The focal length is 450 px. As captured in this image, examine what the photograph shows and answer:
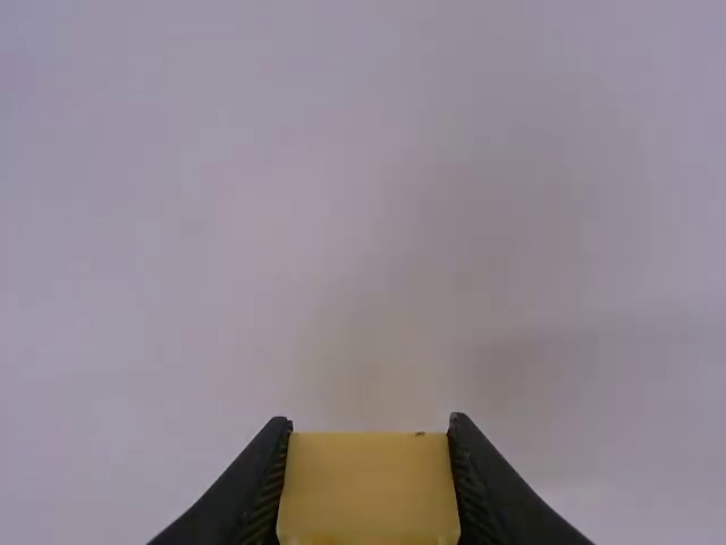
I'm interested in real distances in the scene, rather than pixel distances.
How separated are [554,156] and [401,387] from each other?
0.257 ft

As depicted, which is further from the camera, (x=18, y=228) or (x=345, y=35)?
(x=18, y=228)

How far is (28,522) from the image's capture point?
159 millimetres

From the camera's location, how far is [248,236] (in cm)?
13.2

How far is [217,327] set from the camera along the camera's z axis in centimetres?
13.8

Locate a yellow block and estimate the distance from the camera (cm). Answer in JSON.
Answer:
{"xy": [369, 491], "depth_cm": 8.1}

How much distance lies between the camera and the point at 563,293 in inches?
4.87

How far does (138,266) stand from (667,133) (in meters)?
0.154

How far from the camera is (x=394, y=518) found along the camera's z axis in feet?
0.255

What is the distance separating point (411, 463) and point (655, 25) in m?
0.120

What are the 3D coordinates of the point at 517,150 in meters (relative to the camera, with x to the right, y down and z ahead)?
(0.041, -0.034, 0.119)

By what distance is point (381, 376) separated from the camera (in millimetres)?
134

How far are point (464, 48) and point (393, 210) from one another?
0.046m

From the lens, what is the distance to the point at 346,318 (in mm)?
133

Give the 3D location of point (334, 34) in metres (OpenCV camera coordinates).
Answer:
(-0.008, -0.066, 0.120)

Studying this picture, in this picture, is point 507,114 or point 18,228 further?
point 18,228

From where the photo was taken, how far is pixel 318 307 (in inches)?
5.24
